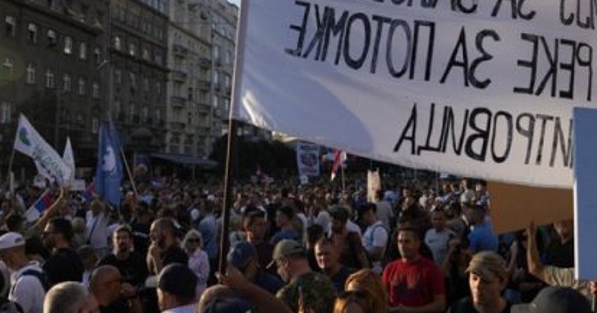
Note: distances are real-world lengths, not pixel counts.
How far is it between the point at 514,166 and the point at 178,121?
7534 centimetres

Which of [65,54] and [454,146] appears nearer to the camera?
[454,146]

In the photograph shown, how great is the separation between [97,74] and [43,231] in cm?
5395

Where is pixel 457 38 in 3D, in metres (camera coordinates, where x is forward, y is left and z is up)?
(4.01, -0.99, 0.73)

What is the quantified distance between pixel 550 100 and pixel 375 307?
1699mm

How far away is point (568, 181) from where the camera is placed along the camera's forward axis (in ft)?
13.1

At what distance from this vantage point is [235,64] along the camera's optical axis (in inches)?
148

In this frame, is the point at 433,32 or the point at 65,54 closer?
the point at 433,32

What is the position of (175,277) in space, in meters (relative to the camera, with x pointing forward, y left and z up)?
(4.22, 0.76, -0.75)

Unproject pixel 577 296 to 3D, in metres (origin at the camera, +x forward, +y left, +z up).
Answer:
(2.98, -1.27, -0.64)

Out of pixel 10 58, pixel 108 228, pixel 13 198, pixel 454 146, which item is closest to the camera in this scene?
pixel 454 146

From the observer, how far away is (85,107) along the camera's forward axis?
59115 mm

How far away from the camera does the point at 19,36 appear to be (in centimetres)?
5084

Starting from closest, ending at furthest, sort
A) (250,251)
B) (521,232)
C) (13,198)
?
1. (250,251)
2. (521,232)
3. (13,198)

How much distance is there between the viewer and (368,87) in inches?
153

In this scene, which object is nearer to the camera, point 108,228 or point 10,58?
point 108,228

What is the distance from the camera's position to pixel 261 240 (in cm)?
908

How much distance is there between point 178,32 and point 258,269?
75280mm

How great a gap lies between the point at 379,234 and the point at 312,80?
20.0 feet

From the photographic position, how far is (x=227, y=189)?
3.19m

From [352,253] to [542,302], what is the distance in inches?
222

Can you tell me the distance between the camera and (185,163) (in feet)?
195

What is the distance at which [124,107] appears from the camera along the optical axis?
65.7 meters
